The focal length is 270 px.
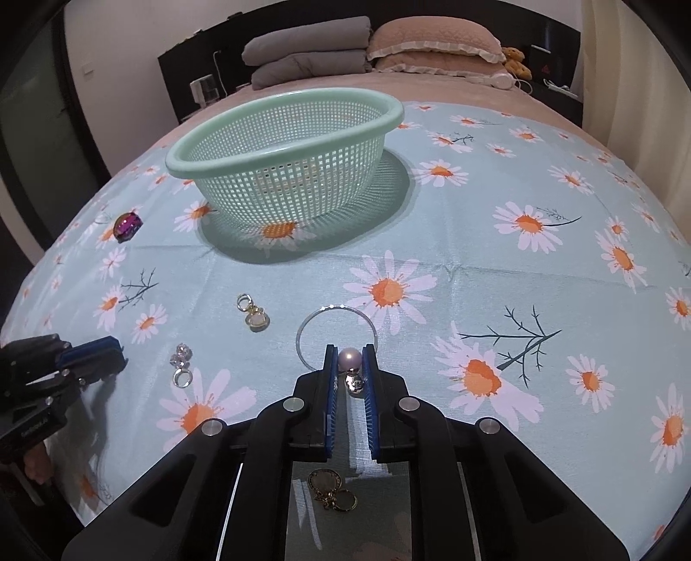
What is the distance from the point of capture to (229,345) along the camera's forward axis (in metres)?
0.14

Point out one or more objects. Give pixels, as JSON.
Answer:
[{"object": "hoop", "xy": [335, 328]}, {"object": "gold keyring charm", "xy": [331, 490]}]

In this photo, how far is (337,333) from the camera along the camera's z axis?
14.4 centimetres

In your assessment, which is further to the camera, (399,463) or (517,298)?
(517,298)

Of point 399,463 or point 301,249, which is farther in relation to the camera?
point 301,249

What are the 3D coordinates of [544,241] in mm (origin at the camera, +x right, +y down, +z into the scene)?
(153, -35, 159)

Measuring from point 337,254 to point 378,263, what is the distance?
29 mm

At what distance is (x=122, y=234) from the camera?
0.792ft

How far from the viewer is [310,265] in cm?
17.6

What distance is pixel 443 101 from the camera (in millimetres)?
439

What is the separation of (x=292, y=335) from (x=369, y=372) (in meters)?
0.06

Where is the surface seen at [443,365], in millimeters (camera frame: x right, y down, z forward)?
(49, 39, 123)

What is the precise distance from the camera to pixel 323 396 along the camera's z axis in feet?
0.27

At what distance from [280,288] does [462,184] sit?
18.3cm

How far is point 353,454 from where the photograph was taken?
100 mm

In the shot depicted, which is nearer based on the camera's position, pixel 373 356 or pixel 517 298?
pixel 373 356

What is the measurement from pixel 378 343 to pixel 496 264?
0.313 feet

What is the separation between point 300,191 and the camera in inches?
6.61
